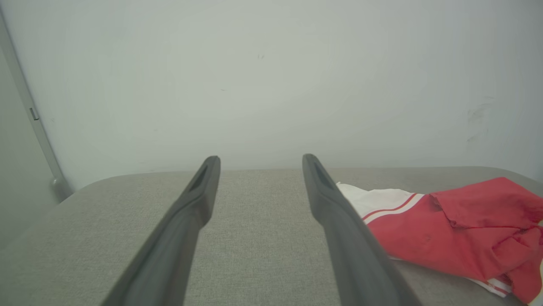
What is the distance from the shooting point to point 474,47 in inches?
23.07

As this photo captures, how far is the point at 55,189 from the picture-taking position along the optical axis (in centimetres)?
62.6

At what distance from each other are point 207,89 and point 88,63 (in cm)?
32.0

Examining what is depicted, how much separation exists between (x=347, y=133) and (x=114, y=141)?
722 mm

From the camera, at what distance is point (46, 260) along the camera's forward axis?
25.1 cm

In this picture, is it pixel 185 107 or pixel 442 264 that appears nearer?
pixel 442 264

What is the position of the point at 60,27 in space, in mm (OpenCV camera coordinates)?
(-533, -305, 492)

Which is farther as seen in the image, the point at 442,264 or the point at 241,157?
the point at 241,157

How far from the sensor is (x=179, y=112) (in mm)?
602

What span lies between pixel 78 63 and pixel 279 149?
0.60 meters

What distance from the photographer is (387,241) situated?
25.4 cm

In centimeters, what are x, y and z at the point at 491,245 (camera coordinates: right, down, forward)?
(24.5, 10.9, 21.3)

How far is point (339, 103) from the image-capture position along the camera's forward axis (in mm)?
624

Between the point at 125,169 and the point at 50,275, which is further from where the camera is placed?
the point at 125,169

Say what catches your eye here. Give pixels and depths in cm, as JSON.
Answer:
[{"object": "garment", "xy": [445, 230], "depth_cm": 25.2}]

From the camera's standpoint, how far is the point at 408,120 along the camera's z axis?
66.1cm

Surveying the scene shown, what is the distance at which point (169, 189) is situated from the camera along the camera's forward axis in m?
0.40

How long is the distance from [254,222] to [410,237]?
0.21 m
